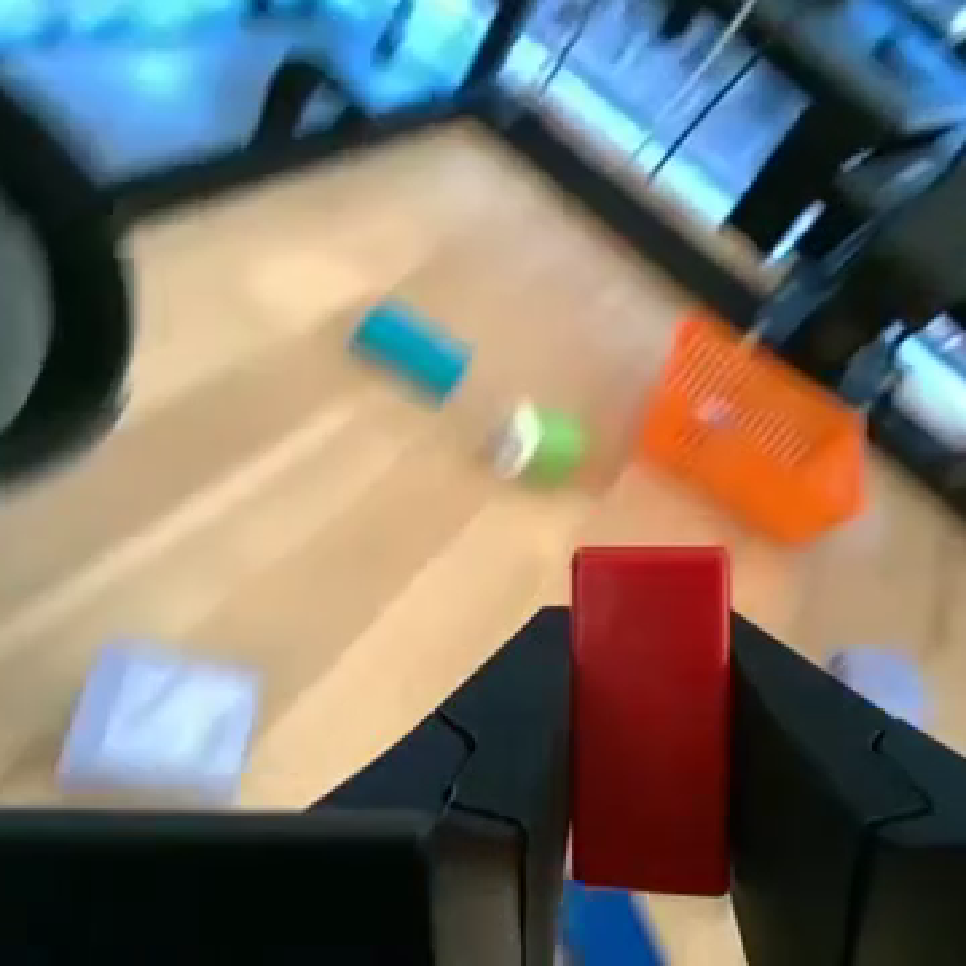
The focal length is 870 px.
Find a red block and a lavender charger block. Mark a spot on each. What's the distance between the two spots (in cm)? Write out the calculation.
Red block: at (653, 615), depth ≈ 8.8 cm
Lavender charger block: at (162, 723), depth ≈ 29.1 cm
Gap in the image plane ≈ 15.6 cm
Depth gap = 29.1 − 8.8 = 20.3 cm
Distance = √(gap in the image plane² + depth gap²) = √(15.6² + 20.3²) = 25.6 cm
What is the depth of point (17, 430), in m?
0.242
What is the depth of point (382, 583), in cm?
41.0
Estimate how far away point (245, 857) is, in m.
0.035
